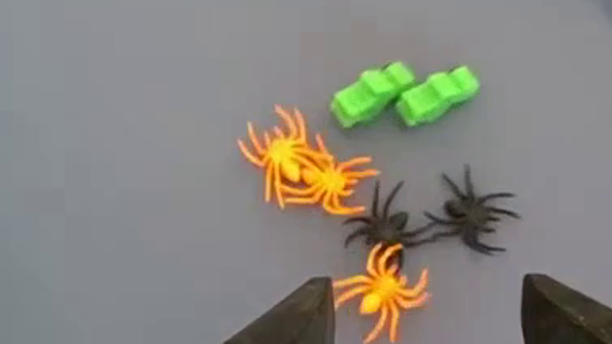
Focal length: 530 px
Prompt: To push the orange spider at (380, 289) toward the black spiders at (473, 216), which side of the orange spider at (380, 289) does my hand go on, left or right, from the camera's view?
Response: Left

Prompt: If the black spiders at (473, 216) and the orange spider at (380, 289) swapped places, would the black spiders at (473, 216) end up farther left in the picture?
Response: Yes

